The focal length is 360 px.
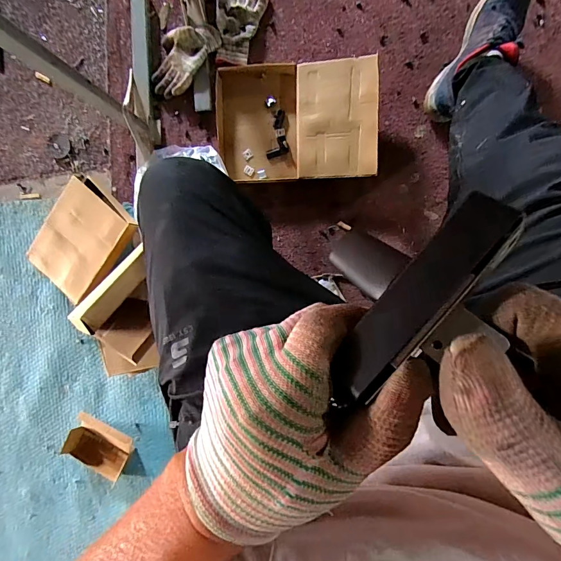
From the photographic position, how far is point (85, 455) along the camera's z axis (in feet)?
3.156

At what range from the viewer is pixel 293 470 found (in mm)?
149

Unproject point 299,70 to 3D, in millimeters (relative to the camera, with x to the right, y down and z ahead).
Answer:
(43, -477, 814)

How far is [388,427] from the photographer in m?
0.141

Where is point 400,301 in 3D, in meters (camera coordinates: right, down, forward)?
(0.051, 0.009, 0.150)

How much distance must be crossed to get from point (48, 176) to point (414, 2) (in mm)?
991

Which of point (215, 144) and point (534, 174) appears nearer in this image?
point (534, 174)

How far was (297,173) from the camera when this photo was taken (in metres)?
0.849

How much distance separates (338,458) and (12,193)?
112.0cm

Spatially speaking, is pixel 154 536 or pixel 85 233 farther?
pixel 85 233

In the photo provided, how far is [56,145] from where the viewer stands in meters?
0.924

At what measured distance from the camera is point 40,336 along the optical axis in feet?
3.197

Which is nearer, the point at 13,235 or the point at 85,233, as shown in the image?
the point at 85,233

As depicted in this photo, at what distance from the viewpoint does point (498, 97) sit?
608 millimetres

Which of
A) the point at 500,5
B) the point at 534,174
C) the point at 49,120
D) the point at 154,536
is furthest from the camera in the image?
the point at 49,120

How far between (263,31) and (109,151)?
0.481m

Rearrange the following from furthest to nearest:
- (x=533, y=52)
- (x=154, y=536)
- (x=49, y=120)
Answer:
(x=49, y=120), (x=533, y=52), (x=154, y=536)

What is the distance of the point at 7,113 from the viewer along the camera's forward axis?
0.943 meters

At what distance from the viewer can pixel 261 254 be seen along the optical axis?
1.307 ft

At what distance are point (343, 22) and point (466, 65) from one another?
31.7cm

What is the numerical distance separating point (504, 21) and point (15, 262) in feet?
4.180

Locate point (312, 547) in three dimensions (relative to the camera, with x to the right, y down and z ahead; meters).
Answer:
(0.018, 0.155, 0.207)

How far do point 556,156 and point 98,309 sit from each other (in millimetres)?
678
